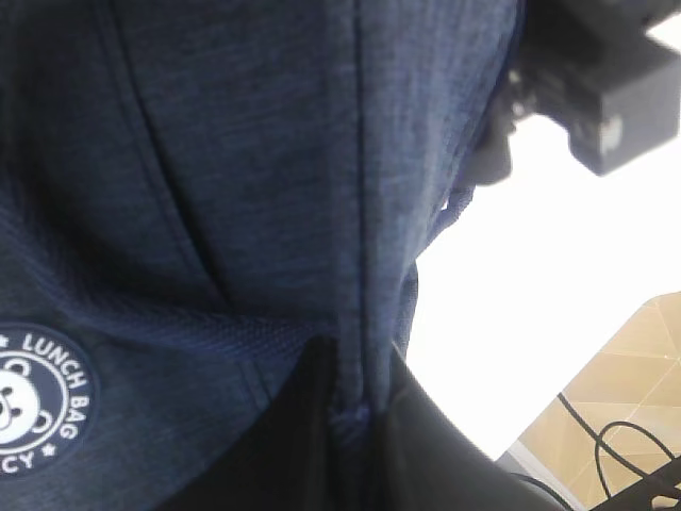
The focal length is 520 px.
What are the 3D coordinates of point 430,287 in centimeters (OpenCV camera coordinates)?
(6.2, 3.4, 36.2)

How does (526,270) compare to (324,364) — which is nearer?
(324,364)

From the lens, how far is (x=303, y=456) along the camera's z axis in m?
0.07

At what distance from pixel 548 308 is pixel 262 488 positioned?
370 mm

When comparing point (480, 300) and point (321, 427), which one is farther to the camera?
point (480, 300)

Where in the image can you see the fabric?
[361,410]

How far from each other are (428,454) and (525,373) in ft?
1.18

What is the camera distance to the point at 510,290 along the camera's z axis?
0.38m

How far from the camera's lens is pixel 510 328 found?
0.39 metres

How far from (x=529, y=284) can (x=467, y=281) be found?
52mm

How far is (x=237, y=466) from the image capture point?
70 mm

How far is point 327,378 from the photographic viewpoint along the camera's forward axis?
96 millimetres

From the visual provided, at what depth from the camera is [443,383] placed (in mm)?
380

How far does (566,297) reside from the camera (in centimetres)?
39.9

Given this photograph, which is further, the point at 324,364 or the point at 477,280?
the point at 477,280

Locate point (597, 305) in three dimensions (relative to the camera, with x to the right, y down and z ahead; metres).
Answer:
(0.198, 0.052, 0.407)

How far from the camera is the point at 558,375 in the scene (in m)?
0.41
